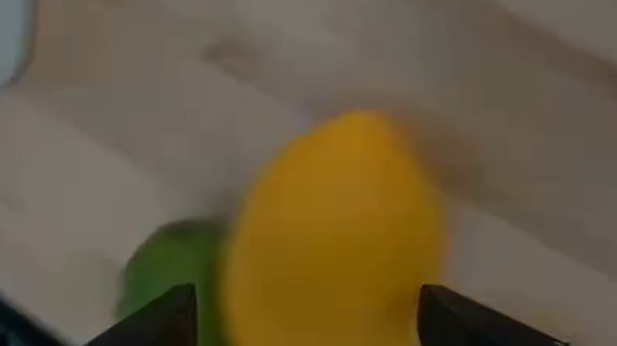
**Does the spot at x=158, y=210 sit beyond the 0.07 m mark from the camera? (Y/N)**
Y

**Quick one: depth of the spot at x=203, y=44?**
0.156 m

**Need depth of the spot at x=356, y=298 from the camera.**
0.118 m

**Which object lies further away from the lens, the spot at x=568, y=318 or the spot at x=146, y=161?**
The spot at x=146, y=161

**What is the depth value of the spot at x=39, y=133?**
0.187 m

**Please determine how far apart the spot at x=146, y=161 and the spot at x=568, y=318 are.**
0.142 m

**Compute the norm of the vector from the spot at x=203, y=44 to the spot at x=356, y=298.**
0.090 m

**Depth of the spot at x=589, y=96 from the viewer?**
0.130 m

